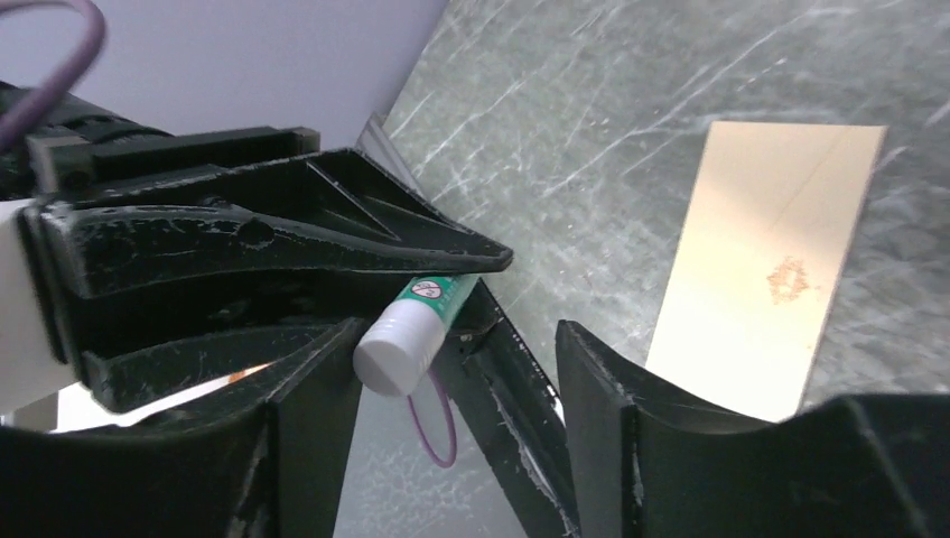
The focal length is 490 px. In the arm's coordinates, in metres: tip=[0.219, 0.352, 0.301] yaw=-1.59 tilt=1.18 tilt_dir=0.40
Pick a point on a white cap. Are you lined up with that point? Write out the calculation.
White cap: pixel (397, 348)
Where the gripper would land if it went straight down: (465, 327)
Offset right in the picture ≈ 0.000 m
Offset up in the picture ≈ -0.006 m
Picture right, in the arm's axes = (cos(yaw), sin(yaw)) = (cos(-1.59), sin(-1.59)) = (-0.019, -1.000)
Picture up, in the arm's axes = (-sin(yaw), cos(yaw)) = (1.000, -0.019)
Move = offset right × picture right + offset up × picture up = 0.000 × (-0.019, -1.000) + (-0.006) × (1.000, -0.019) = (-0.006, 0.000) m
New position = tip + move = (0.219, 0.352) + (-0.006, 0.000) = (0.213, 0.352) m
Distance to move = √((-0.006)² + 0.000²) = 0.006 m
Lined up (within 0.02 m)? 0.006 < 0.02, so yes
